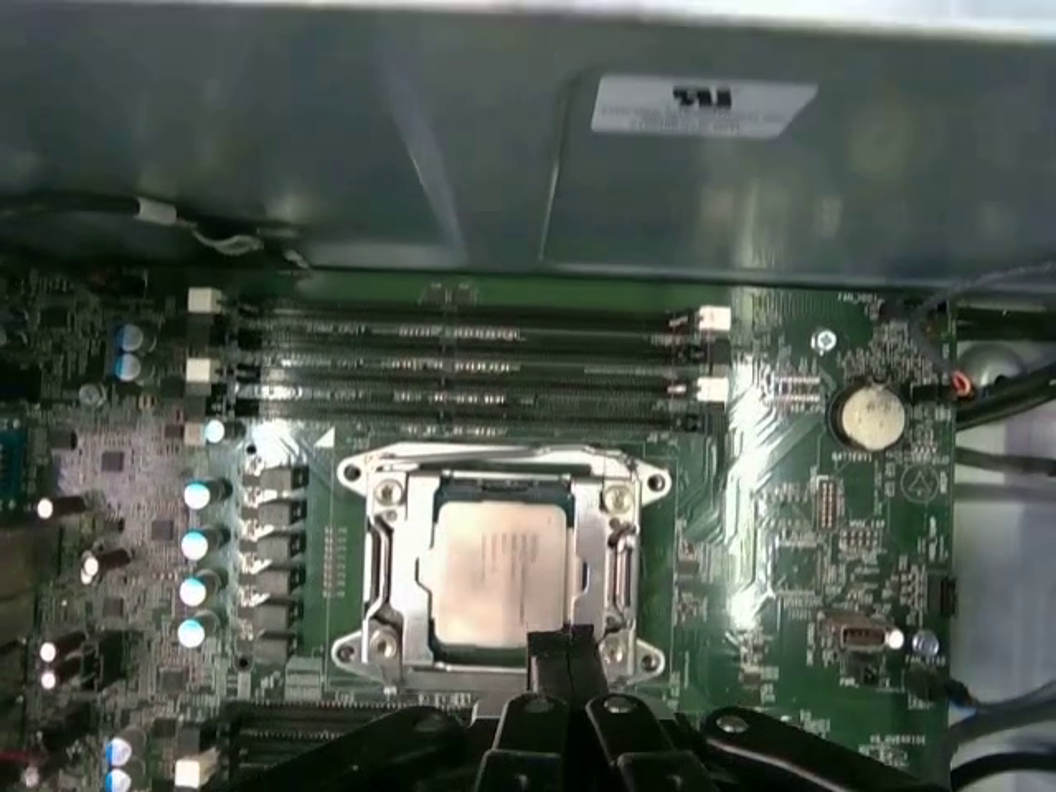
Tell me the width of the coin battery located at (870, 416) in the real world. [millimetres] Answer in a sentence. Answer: For the coin battery located at (870, 416), the width is 23 mm.
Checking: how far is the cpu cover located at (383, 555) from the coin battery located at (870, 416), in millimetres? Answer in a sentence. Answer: The estimated distance from the coin battery located at (870, 416) to the cpu cover located at (383, 555) is 155 mm.
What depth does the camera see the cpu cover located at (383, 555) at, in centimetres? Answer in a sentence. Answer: The range from the camera to the cpu cover located at (383, 555) is 19.7 cm.
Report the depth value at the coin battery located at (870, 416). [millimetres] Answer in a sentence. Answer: The camera sees the coin battery located at (870, 416) at a depth of 200 mm.
